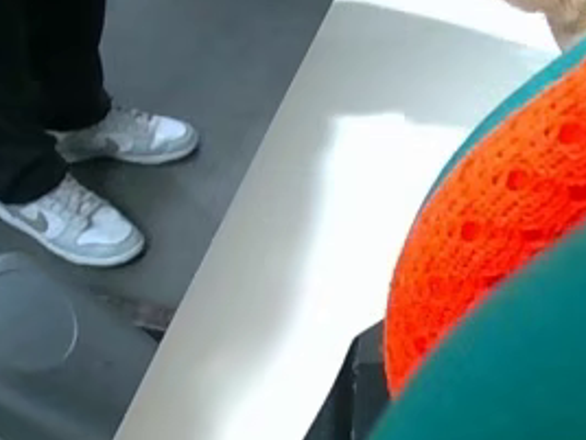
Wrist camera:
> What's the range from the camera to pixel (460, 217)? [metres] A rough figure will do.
I'd estimate 0.06 metres.
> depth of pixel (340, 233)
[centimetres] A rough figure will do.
The camera is 33 centimetres from pixel (340, 233).
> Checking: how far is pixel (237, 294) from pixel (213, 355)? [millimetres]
Just about 27 millimetres.
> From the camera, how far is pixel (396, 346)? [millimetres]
66 millimetres from the camera.
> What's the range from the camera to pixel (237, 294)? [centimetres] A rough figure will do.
It's 32 centimetres away.
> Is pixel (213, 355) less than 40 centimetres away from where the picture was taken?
Yes
